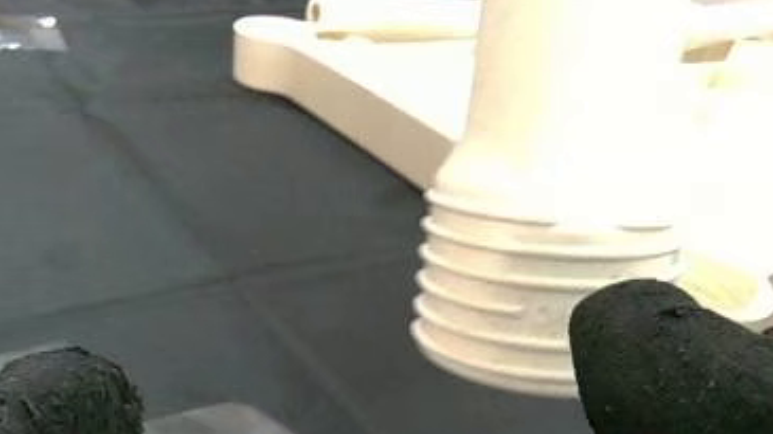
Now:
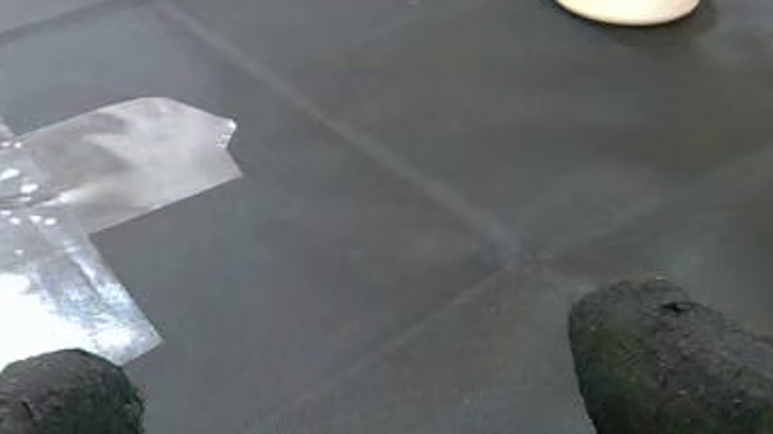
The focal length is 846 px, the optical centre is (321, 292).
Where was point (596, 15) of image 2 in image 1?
hidden
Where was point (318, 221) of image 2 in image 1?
out of view
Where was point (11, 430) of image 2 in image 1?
on the gripper
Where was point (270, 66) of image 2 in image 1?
[348, 386]
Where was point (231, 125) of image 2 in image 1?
out of view
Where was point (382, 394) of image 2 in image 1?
out of view
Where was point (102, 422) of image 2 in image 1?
on the gripper
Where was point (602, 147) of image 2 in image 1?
out of view
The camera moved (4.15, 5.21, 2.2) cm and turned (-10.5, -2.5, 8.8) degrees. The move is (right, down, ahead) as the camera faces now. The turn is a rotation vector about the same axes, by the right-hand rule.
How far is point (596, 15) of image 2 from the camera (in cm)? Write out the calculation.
Match in image 1: hidden, so can't triangulate
Estimated depth ≈ 30.1 cm
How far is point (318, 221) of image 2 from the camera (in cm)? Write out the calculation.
Match in image 1: out of view, so can't triangulate
Estimated depth ≈ 22.9 cm
